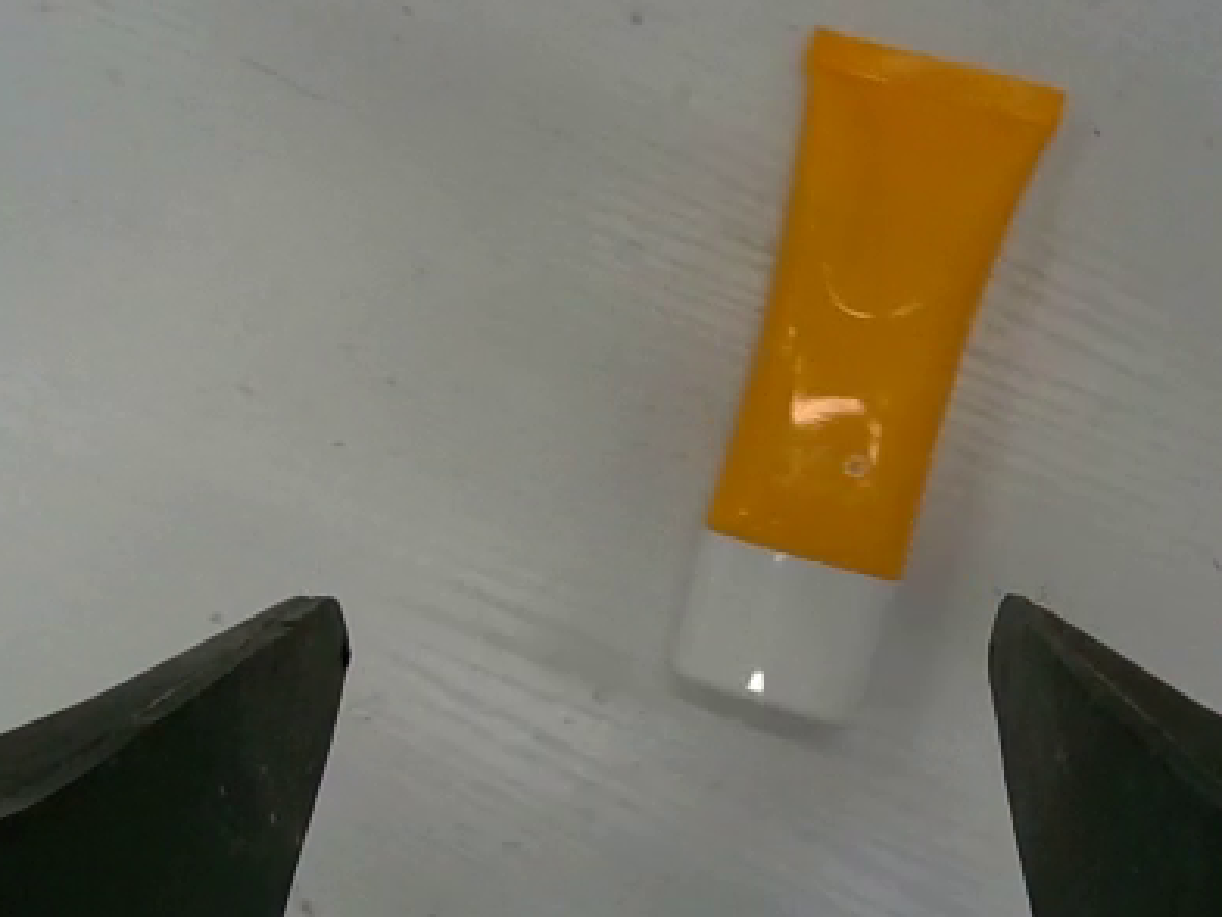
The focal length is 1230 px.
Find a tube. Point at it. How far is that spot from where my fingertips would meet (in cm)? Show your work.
Where the fingertips would meet: pixel (662, 628), depth: about 14.9 cm
Tube: pixel (918, 148), depth: about 20.8 cm
Ahead = object depth - fingertip depth = 20.8 - 14.9 = 5.9 cm
Right of the fingertips: about 4.1 cm
Down from the fingertips: about -7.5 cm
Total distance = sqrt(ahead^2 + right^2 + down^2) = sqrt(5.9^2 + 4.1^2 + (-7.5)^2) = 10.4 cm
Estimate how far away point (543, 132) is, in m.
0.226
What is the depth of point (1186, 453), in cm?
22.1
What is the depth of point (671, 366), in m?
0.227
